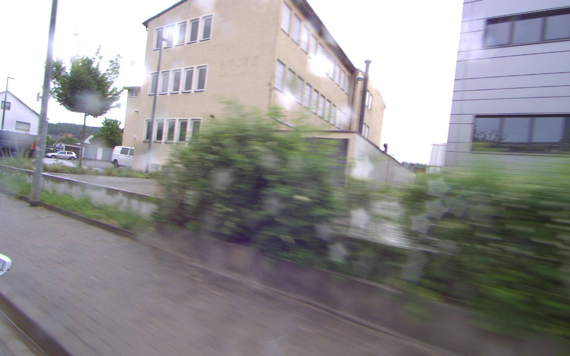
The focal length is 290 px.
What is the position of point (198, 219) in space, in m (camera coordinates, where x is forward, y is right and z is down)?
(4.51, -1.35, 0.49)

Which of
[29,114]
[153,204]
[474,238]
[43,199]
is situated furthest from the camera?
[29,114]

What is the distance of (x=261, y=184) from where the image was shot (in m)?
3.79

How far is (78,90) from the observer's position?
37.9 feet

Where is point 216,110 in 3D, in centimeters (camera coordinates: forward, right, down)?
(1850, -438, -456)

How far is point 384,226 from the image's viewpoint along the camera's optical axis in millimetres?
2857

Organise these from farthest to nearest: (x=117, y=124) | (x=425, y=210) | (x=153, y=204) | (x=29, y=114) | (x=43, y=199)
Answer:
(x=117, y=124)
(x=29, y=114)
(x=43, y=199)
(x=153, y=204)
(x=425, y=210)

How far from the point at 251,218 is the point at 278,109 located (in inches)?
74.9

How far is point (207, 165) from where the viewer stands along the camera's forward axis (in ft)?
13.3

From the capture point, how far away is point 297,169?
11.7 ft

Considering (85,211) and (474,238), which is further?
(85,211)

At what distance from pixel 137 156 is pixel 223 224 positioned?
21.4 meters

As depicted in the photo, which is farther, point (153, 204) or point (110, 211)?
point (110, 211)

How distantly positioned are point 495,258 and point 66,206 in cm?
803

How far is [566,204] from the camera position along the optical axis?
2.23 meters

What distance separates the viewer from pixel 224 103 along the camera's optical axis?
12.8 feet

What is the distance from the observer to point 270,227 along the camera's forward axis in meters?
3.68

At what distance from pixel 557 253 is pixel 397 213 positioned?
50.5 inches

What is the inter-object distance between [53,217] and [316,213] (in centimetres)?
619

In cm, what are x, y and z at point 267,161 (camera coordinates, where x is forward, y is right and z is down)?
(358, -23, -28)

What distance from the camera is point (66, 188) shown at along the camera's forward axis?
25.9ft

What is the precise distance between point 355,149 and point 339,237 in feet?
35.5

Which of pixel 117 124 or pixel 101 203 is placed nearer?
pixel 101 203
